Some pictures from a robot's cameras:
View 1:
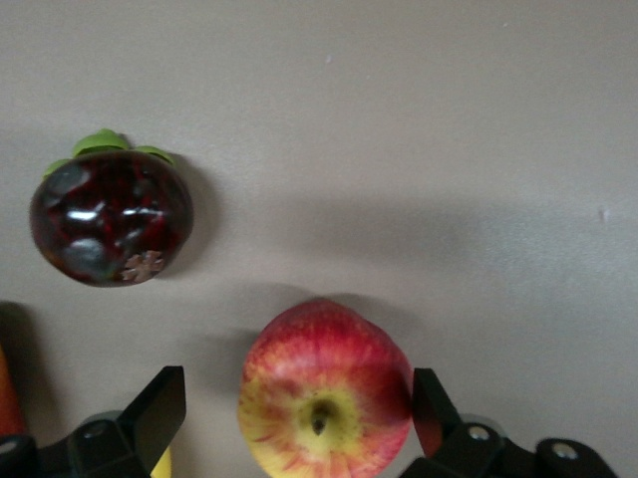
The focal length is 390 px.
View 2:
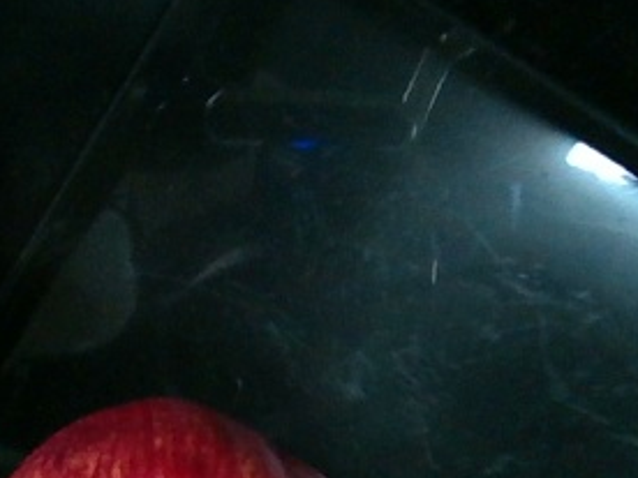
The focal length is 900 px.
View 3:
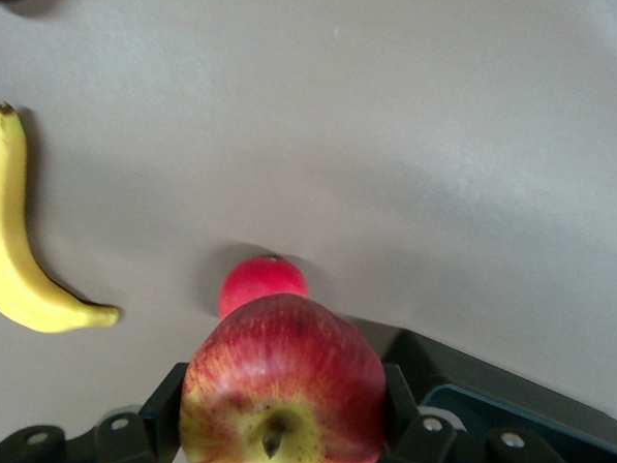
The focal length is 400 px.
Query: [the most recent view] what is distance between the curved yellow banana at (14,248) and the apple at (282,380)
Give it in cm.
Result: Straight line: 30.0 centimeters.
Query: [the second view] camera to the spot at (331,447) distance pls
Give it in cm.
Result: Estimated at 24.0 centimeters.
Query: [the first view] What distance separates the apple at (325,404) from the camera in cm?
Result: The depth is 14.1 centimeters.
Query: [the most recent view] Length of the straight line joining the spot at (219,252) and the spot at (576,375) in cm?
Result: Close to 40.6 centimeters.
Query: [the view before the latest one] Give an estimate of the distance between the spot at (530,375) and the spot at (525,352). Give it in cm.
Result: roughly 0.6 centimeters
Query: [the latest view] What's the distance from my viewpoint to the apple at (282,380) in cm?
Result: About 12.1 centimeters.
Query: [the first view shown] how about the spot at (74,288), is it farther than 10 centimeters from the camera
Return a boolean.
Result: true
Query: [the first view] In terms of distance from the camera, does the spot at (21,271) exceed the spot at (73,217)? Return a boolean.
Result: true
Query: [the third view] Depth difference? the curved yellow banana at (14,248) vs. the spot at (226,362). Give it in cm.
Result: That's about 19.2 centimeters.
